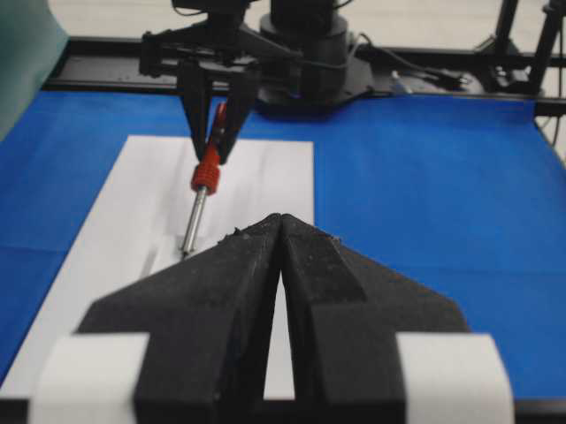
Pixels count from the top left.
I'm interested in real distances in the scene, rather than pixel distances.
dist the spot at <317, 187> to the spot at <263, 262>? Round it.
About 52 cm, straight-line.
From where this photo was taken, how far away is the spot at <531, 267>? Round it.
It's about 52 cm away.
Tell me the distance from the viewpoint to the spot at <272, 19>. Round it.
75 cm.
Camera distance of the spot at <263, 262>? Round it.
About 9 cm from the camera.
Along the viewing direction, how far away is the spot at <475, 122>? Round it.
74 cm from the camera.
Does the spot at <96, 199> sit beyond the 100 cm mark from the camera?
no
